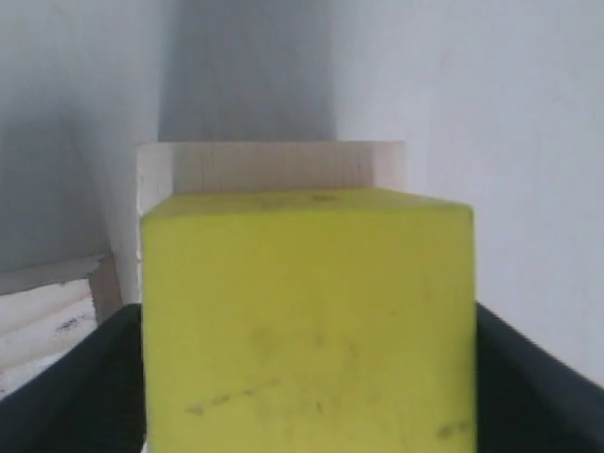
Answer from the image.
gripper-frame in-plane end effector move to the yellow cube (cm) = 0 right and 2 up
